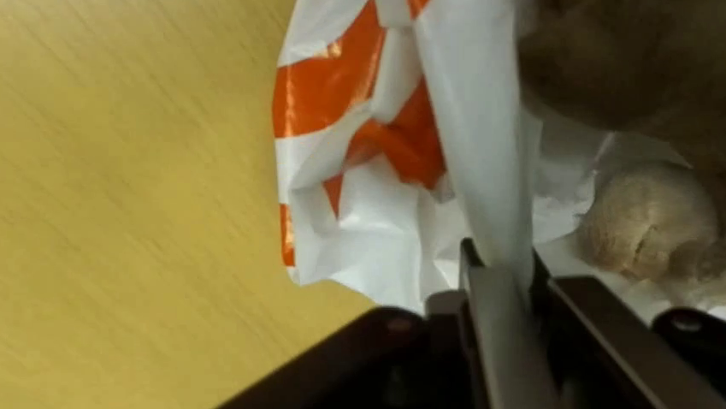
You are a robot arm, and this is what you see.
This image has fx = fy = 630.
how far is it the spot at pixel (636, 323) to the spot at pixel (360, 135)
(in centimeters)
10.6 cm
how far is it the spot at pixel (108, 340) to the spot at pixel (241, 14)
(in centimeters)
18.1 cm
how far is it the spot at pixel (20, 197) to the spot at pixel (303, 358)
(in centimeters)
20.0 cm
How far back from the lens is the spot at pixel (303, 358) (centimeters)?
10.4 cm
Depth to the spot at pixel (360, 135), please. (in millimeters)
198 mm
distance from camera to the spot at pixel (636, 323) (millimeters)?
116 mm
